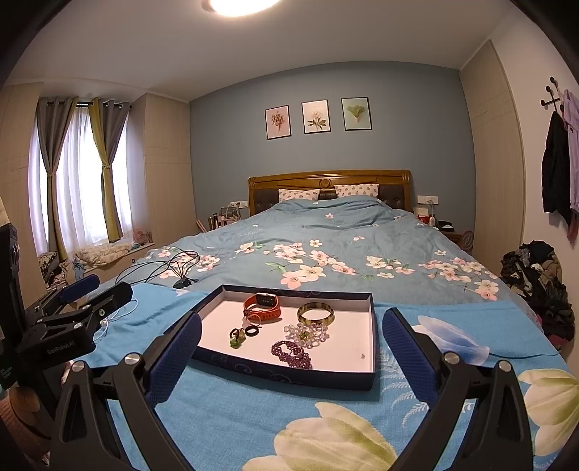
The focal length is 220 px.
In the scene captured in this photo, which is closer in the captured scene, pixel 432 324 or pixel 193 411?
pixel 193 411

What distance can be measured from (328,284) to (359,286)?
88 millimetres

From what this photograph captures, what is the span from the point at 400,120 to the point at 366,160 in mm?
617

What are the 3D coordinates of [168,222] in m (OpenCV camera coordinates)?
(-1.545, -0.362, 2.499)

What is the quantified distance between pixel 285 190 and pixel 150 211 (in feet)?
5.29

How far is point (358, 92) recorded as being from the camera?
1.89 m

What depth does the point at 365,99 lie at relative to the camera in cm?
189.0

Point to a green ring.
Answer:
[237, 337]

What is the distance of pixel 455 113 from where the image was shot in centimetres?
158.8

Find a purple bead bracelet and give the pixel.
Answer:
(291, 354)

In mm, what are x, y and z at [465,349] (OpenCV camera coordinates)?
(245, 139, 218)

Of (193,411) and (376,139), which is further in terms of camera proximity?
(376,139)

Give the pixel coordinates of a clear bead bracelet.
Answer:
(308, 333)

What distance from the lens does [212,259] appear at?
3.461 feet

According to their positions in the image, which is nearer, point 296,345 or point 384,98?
point 296,345

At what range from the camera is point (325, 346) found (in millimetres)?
292

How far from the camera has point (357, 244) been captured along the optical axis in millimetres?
1085

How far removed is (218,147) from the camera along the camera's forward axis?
2566 mm

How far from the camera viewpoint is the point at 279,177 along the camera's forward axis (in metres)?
2.38

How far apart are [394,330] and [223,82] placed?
313.9 cm

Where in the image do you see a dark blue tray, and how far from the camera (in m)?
(289, 377), 0.227 m

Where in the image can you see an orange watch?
[262, 306]

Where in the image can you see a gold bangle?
[316,313]
